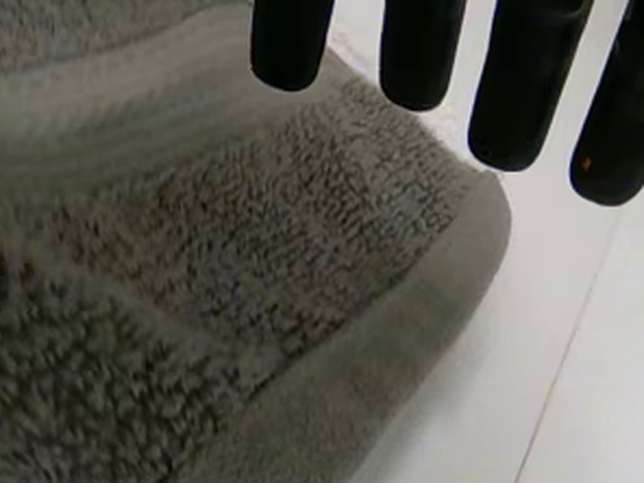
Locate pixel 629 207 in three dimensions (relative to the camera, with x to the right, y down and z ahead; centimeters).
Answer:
(12.2, -1.3, 35.0)

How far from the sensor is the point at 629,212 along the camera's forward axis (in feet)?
1.144

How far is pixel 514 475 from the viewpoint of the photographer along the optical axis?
0.669ft

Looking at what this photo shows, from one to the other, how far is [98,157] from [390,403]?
84 millimetres

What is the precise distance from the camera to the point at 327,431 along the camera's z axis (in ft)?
0.587

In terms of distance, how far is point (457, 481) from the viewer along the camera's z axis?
0.192 m

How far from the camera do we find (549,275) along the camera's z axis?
27.5 centimetres

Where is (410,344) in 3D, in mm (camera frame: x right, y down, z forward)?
(21, 25, 210)

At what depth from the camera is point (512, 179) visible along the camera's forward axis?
0.303 metres

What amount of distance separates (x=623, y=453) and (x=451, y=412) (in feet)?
0.203

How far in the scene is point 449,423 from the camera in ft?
0.663

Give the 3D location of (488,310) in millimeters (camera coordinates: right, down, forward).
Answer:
(46, 19, 240)

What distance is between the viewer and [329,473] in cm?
17.3

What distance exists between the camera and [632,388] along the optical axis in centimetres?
25.9
